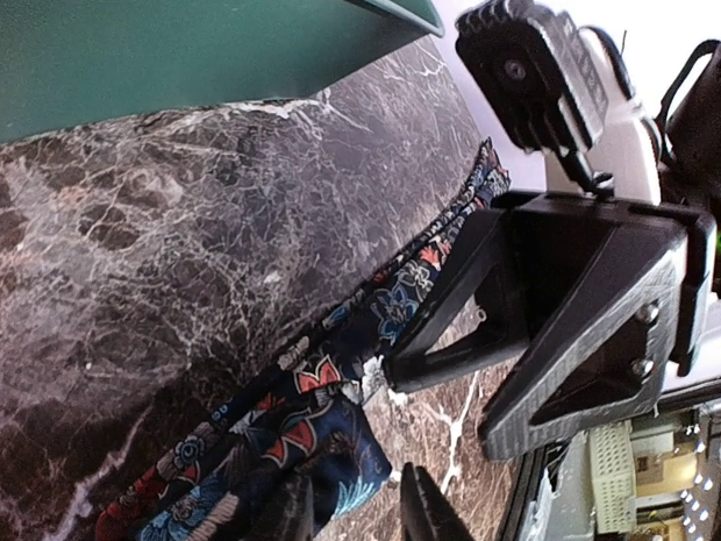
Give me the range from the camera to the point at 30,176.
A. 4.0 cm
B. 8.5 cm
B.
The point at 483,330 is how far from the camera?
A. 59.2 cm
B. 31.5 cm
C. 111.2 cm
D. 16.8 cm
D.
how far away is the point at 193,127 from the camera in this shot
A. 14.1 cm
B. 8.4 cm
A.
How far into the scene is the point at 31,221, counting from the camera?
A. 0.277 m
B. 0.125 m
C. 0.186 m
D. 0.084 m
D.
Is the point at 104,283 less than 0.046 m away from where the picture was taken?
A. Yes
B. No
B.
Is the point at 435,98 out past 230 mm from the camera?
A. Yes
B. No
A.
